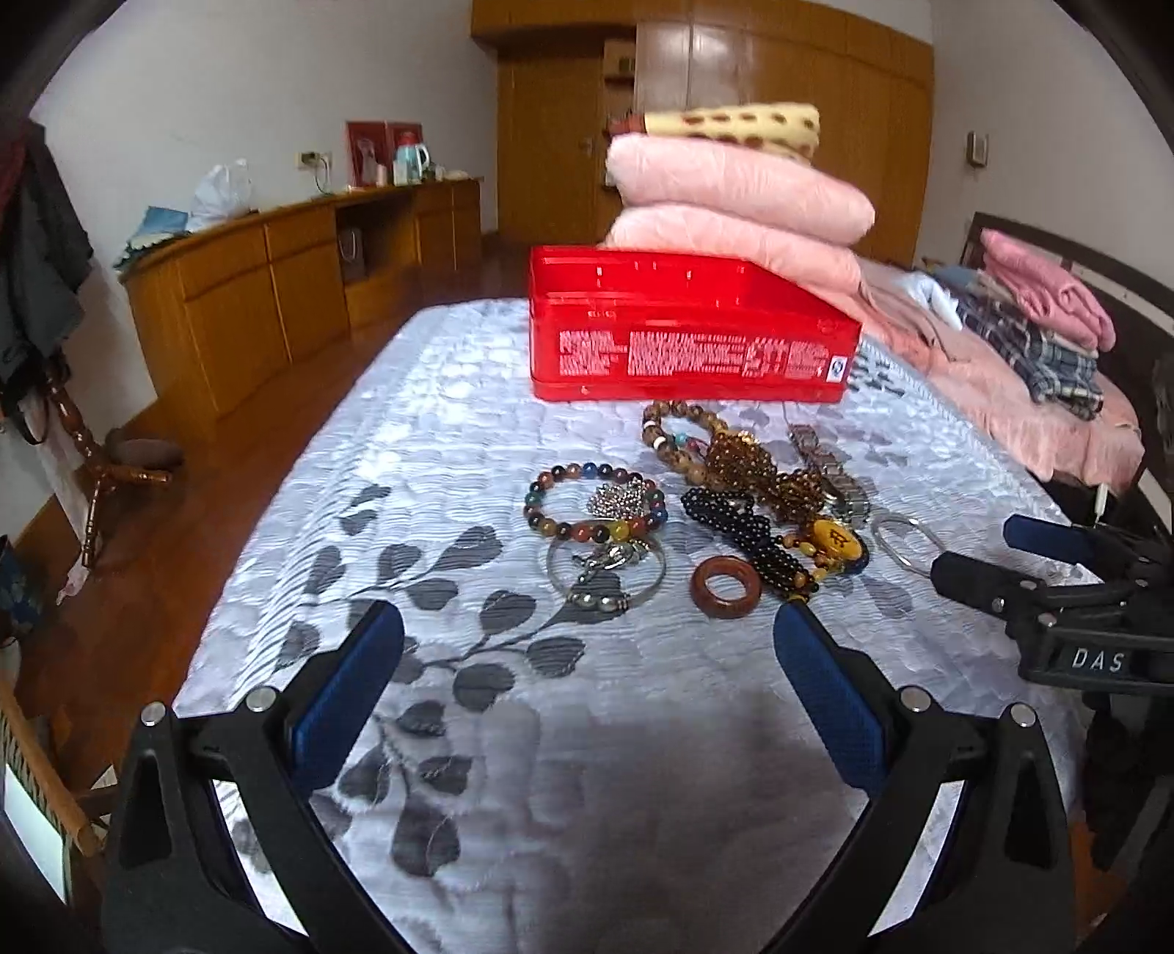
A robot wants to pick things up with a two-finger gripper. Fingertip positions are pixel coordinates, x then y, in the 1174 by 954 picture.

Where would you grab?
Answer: [[586, 569], [613, 457]]

